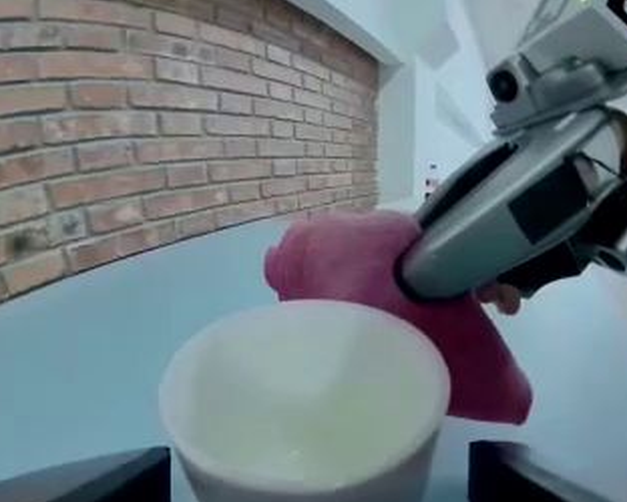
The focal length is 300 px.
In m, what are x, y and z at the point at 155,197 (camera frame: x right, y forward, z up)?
(-0.330, 0.597, 0.118)

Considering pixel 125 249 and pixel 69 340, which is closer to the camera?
pixel 69 340

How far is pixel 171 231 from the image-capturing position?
637mm

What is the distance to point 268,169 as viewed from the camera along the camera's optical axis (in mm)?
869

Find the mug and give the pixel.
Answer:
(304, 458)

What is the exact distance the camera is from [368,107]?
132.9 centimetres

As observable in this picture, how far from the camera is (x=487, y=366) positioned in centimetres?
11.4

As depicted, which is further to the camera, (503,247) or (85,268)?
(85,268)

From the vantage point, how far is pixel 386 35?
112.7 centimetres

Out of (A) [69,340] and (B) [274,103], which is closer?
(A) [69,340]

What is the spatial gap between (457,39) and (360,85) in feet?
1.926

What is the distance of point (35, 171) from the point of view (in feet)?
1.307

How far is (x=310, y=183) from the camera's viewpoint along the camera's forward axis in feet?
3.447

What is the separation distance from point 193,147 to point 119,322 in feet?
1.587

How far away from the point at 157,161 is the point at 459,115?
8.710 ft

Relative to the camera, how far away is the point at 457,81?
2.324 meters

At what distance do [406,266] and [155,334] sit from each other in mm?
265

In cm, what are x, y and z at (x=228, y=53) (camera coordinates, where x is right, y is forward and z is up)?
(-21.0, 69.4, 50.4)
